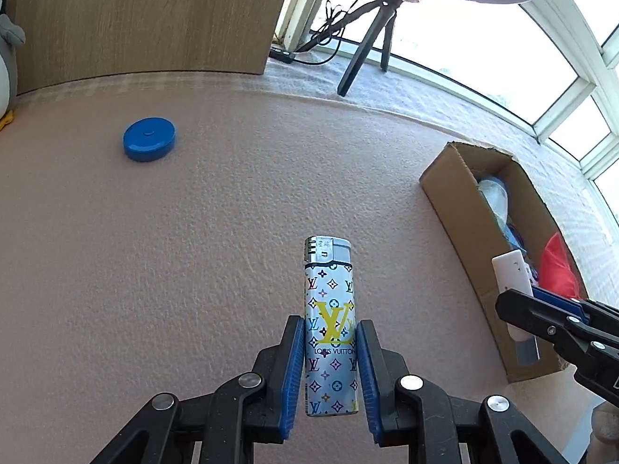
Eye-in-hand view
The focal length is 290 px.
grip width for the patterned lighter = 19 millimetres
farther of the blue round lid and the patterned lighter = the blue round lid
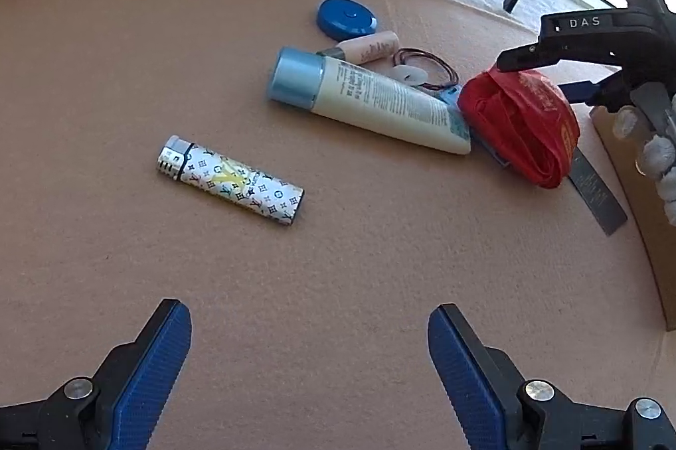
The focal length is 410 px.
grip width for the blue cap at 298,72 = 30 millimetres
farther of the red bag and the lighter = the red bag
